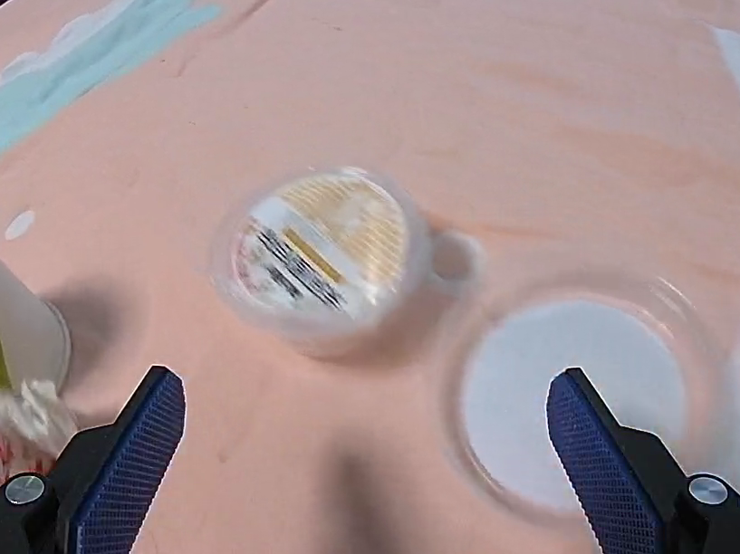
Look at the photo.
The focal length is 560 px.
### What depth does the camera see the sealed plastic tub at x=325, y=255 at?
17.6 cm

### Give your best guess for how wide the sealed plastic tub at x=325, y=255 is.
6.4 cm

